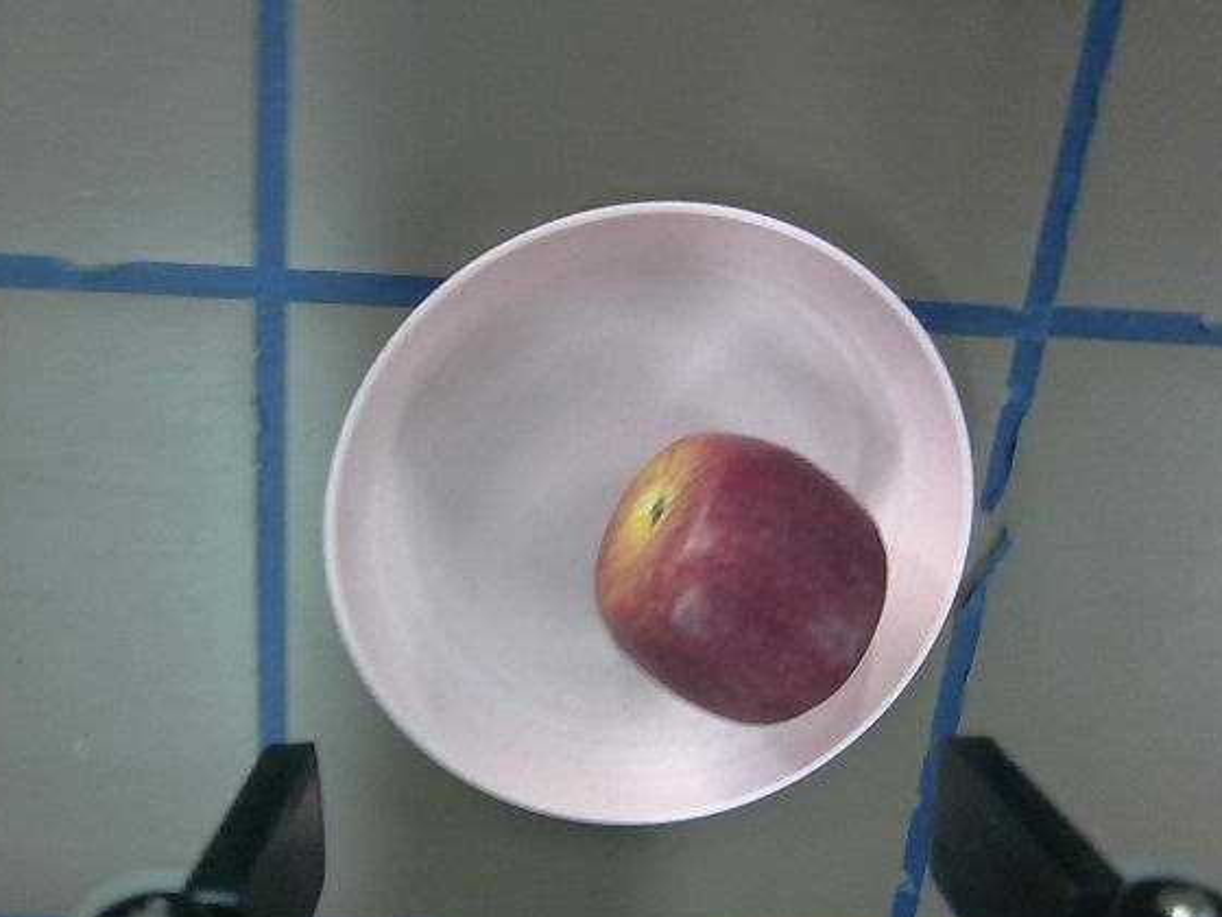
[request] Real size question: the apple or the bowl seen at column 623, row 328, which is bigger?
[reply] The bowl.
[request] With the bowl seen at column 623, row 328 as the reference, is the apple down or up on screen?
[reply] Down.
